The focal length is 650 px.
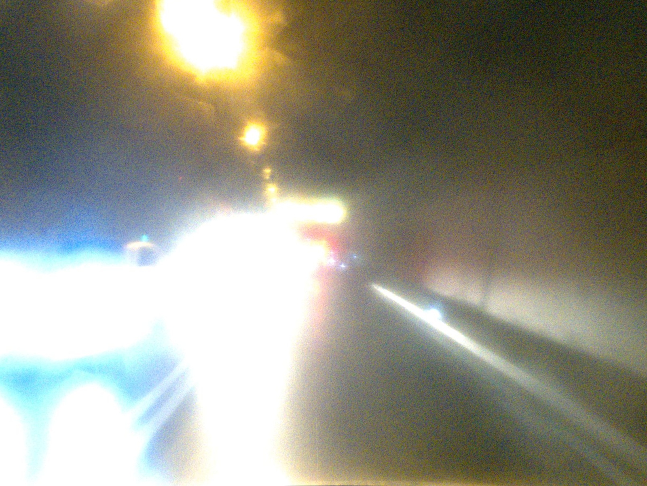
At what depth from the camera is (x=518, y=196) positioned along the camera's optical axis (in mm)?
12187

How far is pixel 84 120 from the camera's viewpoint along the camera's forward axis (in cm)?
1787

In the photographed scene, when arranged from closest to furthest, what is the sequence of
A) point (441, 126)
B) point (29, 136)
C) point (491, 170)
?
point (491, 170)
point (29, 136)
point (441, 126)

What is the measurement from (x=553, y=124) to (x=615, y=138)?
191 centimetres

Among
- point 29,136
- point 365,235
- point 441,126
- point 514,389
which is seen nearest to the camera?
point 514,389

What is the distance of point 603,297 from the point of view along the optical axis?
27.1 feet

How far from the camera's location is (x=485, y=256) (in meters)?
14.1

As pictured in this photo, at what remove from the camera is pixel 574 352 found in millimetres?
8186

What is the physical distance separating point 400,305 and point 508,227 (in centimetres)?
364

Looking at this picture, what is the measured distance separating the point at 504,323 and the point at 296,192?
66.3m

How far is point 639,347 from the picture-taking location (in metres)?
7.21

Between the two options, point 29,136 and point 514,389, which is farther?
point 29,136

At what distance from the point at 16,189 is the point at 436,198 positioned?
1122cm

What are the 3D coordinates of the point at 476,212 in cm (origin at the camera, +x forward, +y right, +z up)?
(1455, 343, 64)

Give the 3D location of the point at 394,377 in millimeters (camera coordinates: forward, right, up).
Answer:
(7389, 803, -1448)

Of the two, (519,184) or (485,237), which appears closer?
(519,184)

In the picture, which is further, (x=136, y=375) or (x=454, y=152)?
(x=454, y=152)

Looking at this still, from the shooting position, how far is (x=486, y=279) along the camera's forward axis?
45.6 ft

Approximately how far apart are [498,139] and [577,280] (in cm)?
436

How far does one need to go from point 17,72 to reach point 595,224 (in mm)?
11264

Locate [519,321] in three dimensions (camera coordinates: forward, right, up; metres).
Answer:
(10.96, 3.30, -1.27)

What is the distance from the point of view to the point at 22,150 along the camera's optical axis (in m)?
14.9

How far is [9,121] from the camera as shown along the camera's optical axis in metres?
13.9
